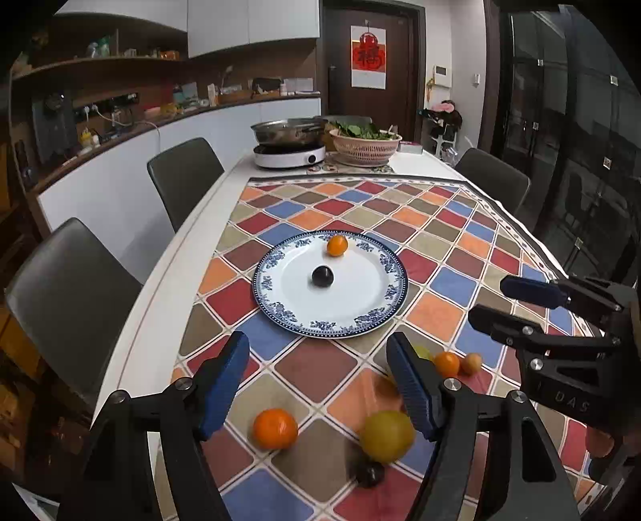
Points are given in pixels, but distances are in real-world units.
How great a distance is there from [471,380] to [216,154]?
2.086 meters

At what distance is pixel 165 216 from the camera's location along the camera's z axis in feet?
3.570

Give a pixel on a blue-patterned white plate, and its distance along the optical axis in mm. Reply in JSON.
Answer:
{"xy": [361, 297], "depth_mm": 324}

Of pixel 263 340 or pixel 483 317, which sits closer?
pixel 483 317

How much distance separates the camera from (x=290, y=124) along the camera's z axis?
31.41 inches

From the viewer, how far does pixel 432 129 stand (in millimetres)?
1767

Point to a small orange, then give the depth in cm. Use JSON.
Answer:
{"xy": [337, 245], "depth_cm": 38.2}

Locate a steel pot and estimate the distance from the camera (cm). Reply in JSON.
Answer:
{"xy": [288, 134], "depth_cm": 66.2}

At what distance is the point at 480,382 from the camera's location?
8.64 inches

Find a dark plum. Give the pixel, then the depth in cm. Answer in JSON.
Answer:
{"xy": [322, 276], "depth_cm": 32.9}

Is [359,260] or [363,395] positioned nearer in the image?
[363,395]

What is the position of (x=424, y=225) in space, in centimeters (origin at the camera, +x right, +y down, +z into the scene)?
(22.1, -9.7, 47.0)

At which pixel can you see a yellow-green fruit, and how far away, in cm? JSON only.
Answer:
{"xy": [386, 435], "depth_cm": 15.8}

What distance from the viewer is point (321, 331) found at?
0.275 meters

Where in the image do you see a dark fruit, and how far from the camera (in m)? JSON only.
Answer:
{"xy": [370, 475], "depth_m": 0.149}

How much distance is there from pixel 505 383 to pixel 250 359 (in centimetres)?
30.9

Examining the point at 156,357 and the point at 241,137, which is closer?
the point at 156,357

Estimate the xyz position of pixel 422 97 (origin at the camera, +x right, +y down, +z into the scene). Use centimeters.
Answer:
(96.2, -159.7, 168.7)

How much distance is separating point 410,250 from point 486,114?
70.60 inches

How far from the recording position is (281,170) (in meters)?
0.739

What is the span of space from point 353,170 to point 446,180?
0.315 m

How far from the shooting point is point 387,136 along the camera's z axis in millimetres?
740

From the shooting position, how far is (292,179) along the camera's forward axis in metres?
0.672
